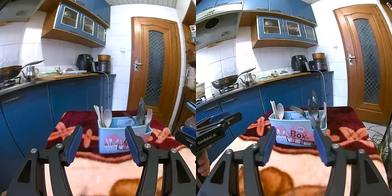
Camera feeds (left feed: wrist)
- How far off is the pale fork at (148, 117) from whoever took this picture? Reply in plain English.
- Close to 0.302 m.
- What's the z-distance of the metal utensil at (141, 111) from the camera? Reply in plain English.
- That's 0.292 m.
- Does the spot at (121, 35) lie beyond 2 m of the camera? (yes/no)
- No.
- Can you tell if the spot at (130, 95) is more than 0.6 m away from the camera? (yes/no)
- Yes.
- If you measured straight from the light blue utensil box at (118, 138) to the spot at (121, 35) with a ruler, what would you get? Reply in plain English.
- Close to 1.691 m.
